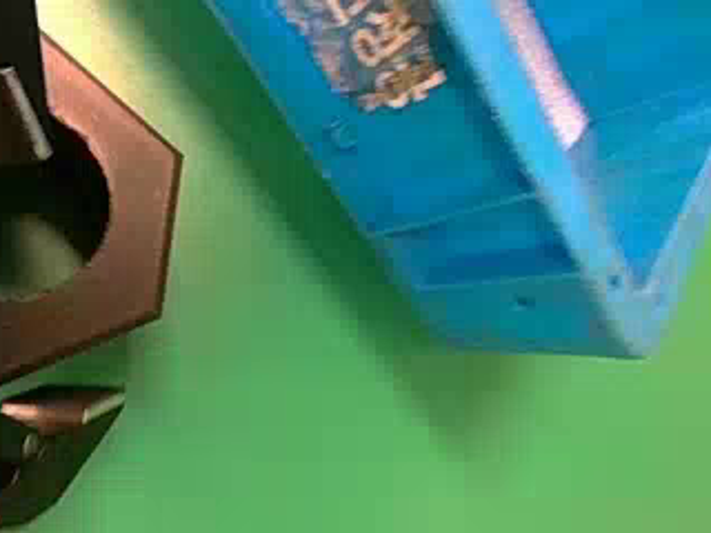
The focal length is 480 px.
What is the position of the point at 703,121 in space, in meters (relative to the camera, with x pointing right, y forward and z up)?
(0.190, 0.270, 0.080)

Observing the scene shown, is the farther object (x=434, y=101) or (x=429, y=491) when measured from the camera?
(x=429, y=491)

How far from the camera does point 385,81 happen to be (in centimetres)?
18.4

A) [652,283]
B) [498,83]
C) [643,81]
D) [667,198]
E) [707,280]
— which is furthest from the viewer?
[707,280]

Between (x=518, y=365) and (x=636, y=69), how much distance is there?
0.202 metres

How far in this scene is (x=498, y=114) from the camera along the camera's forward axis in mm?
143

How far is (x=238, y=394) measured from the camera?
0.196 meters

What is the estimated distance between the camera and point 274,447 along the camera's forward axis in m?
0.203

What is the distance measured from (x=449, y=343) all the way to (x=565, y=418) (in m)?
0.136

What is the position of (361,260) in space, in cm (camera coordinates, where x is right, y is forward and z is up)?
(0.2, 23.9, 0.3)

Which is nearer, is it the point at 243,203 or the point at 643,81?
the point at 243,203

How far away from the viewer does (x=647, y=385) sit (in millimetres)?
385

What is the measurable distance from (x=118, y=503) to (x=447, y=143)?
0.179m

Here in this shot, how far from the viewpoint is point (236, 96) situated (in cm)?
20.9

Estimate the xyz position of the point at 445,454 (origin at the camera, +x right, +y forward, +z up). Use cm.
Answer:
(4.8, 25.8, -10.1)

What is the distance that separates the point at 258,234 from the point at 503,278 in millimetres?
103

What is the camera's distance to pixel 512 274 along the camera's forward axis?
0.615 feet

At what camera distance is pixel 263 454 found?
0.655 feet

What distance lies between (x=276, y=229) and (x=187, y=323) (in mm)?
56

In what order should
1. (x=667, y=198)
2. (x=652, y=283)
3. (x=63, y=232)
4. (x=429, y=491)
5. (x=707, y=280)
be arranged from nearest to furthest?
(x=63, y=232) < (x=652, y=283) < (x=667, y=198) < (x=429, y=491) < (x=707, y=280)

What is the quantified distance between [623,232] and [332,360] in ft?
0.479

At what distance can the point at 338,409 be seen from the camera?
0.223m

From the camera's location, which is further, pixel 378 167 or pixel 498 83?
pixel 378 167
